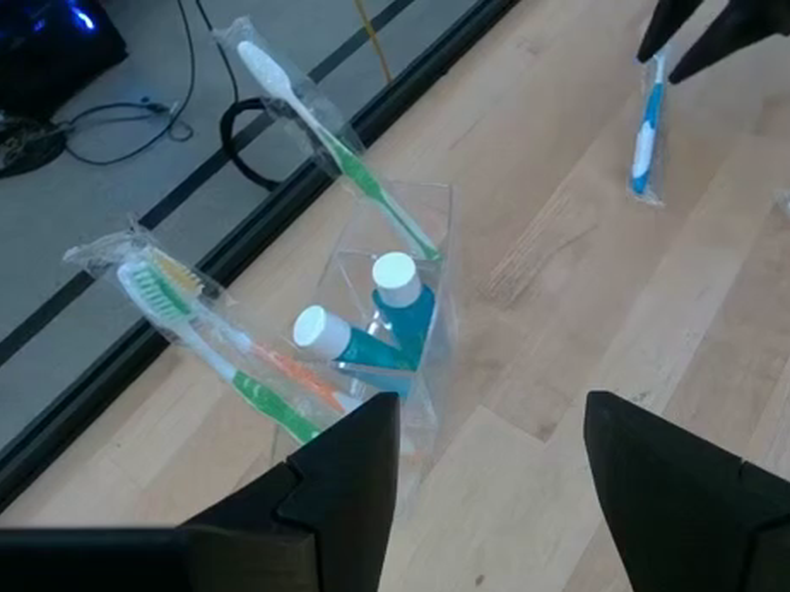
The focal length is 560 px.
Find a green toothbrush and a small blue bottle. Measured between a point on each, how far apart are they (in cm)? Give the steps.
Green toothbrush: at (158, 300), depth ≈ 19.3 cm
Small blue bottle: at (402, 296), depth ≈ 28.3 cm
Difference in the image plane ≈ 8.0 cm
Depth difference = 28.3 − 19.3 = 9.0 cm
Straight-line distance = √(difference in the image plane² + depth difference²) = √(8.0² + 9.0²) = 12.0 cm
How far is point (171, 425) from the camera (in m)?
0.358
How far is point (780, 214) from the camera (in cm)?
38.3
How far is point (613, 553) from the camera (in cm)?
28.8
